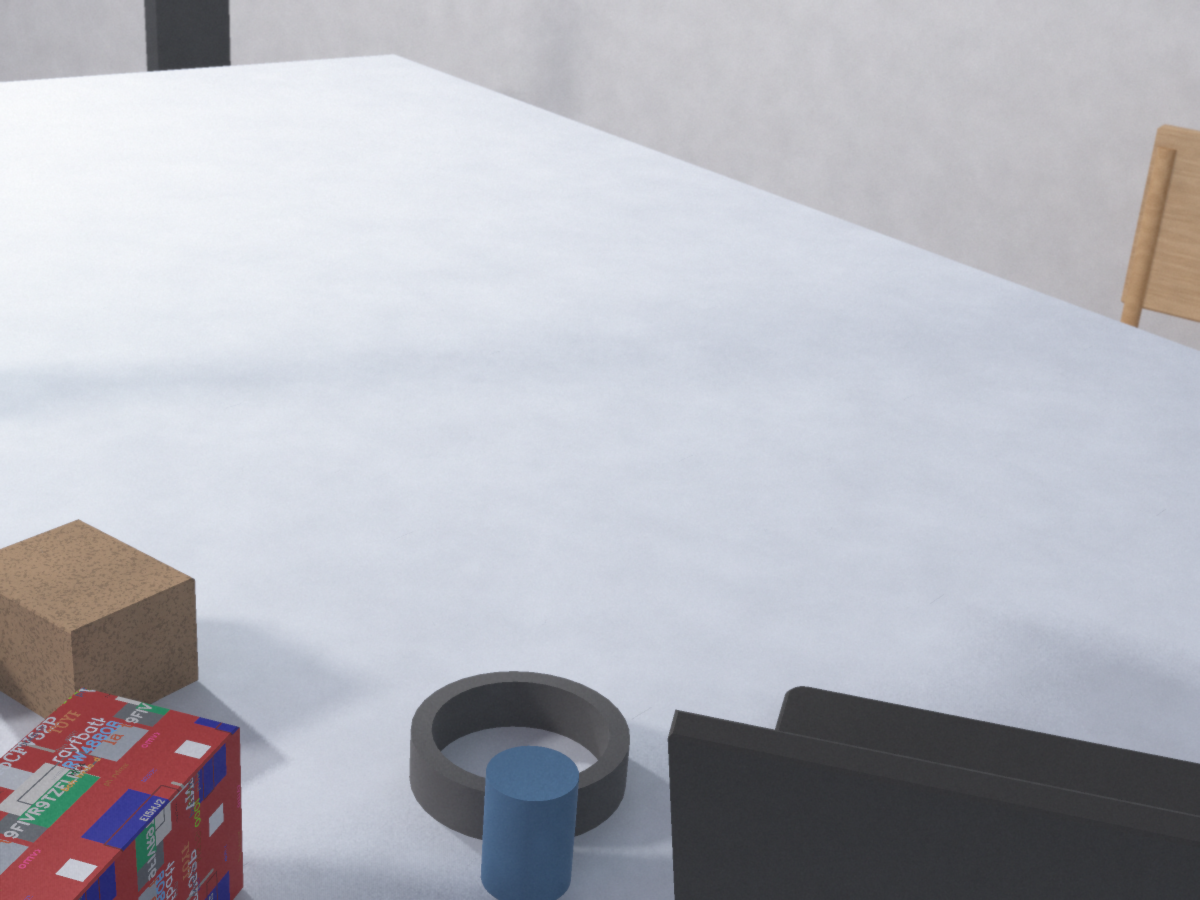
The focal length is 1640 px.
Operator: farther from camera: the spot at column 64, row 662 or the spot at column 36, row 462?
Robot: Looks like the spot at column 36, row 462.
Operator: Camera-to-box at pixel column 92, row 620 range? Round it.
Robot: Maybe 27 inches.
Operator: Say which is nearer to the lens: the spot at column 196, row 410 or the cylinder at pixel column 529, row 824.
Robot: Closer: the cylinder at pixel column 529, row 824
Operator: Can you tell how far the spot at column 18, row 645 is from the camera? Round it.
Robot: It's 28 inches away.
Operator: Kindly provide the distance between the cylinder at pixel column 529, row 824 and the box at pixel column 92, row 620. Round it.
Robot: Roughly 9 inches.
